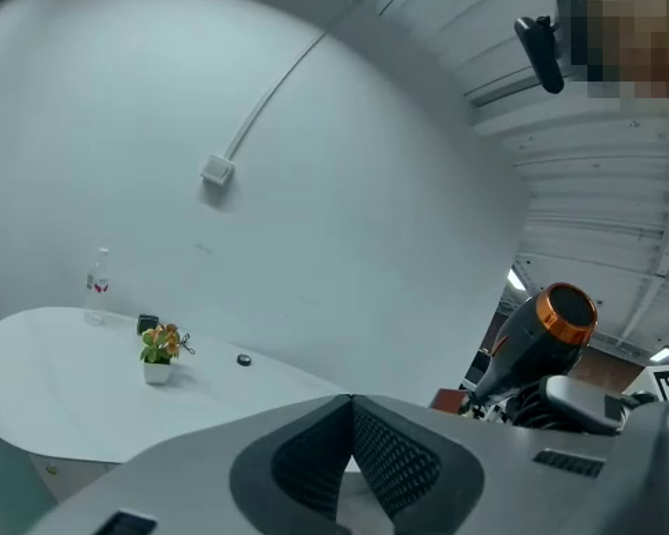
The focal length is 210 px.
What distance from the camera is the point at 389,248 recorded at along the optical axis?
949mm

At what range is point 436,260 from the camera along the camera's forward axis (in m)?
1.066

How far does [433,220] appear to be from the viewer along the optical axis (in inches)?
40.42

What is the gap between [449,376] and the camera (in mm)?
1274

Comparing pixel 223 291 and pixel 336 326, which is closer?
pixel 223 291

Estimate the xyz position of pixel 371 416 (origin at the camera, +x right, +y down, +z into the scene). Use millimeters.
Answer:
(15, 66, 78)

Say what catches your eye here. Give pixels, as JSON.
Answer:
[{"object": "white wall", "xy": [192, 104]}]

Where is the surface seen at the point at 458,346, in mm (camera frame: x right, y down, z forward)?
(871, 548, 1253)

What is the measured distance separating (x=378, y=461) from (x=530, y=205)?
2.507 metres

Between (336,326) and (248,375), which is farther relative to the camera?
(336,326)

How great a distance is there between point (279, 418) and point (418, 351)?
123.1 centimetres

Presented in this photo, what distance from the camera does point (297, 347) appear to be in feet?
2.780

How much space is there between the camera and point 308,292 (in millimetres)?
842

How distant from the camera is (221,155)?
669mm

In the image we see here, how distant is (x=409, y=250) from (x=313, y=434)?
1.014 m

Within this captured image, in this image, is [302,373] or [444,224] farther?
[444,224]

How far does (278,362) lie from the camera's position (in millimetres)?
768

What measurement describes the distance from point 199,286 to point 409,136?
1129 millimetres
